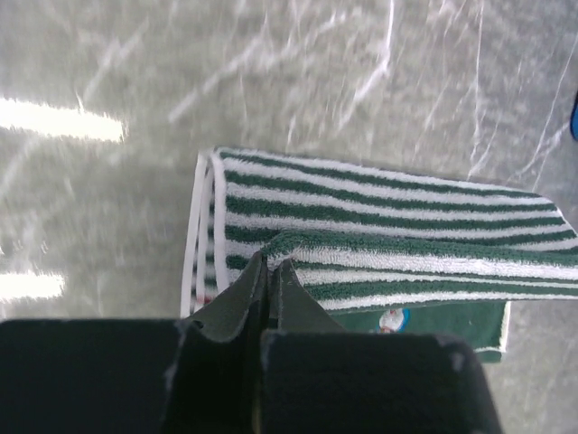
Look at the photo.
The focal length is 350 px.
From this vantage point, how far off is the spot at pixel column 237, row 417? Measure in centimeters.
Around 6.8cm

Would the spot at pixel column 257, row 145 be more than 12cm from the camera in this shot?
Yep

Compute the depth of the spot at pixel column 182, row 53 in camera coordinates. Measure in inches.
Around 8.5in

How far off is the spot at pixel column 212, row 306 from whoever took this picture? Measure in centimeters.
Around 8.9cm

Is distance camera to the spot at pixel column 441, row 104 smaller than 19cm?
Nope

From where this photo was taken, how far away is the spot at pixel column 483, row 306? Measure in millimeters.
Around 372mm

